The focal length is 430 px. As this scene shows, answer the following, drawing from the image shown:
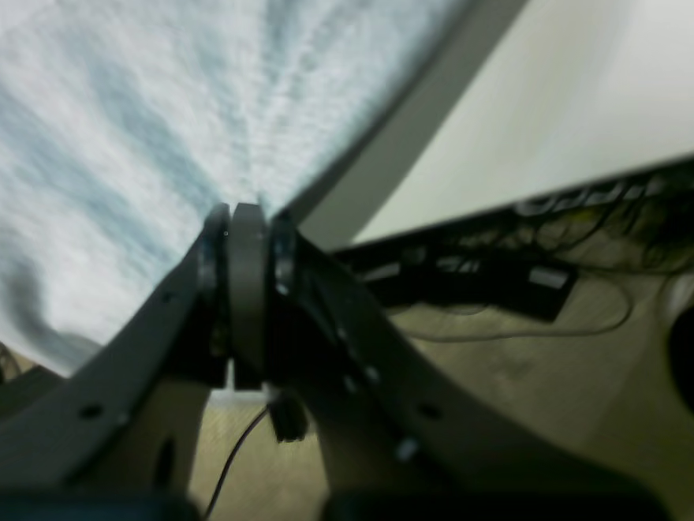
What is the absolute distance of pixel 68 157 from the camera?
13.1 cm

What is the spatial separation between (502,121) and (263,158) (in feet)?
0.21

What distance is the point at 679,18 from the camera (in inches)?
4.25

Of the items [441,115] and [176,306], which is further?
[441,115]

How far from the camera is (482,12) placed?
0.361ft

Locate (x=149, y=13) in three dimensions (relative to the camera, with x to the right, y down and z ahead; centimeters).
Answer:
(-6.0, -7.5, 12.3)

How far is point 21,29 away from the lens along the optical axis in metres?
0.13

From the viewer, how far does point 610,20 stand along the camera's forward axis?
10.9 centimetres

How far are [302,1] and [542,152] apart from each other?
0.07 metres

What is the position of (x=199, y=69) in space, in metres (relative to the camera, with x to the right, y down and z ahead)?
(-0.044, -0.056, 0.123)

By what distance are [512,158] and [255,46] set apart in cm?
7.5

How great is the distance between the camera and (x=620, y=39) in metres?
0.11

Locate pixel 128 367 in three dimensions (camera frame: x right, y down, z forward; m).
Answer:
(-0.034, 0.016, 0.062)

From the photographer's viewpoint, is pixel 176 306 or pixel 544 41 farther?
pixel 544 41

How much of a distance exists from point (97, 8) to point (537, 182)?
5.47 inches

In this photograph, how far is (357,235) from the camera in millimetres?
124

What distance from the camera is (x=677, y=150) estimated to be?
112 mm

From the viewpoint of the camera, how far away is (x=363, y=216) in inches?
4.87

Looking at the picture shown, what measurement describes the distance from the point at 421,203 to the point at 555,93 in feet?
0.13
